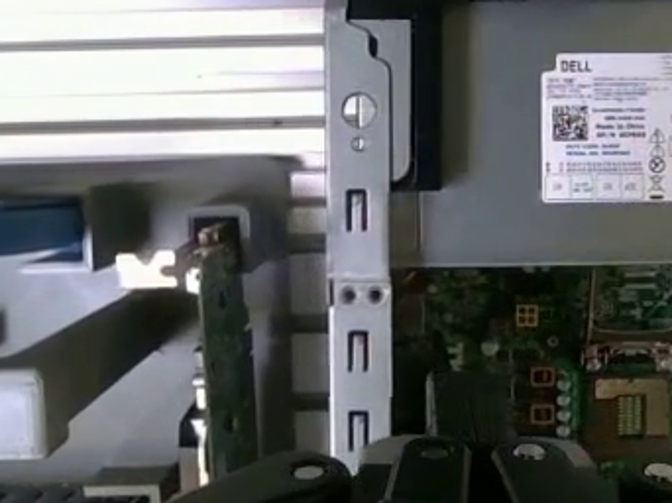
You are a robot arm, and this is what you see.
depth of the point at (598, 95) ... 21.3 centimeters
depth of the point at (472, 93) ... 21.6 centimeters
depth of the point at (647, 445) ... 36.9 centimeters
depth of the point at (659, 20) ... 20.9 centimeters
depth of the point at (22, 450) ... 25.4 centimeters
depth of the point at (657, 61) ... 21.0 centimeters
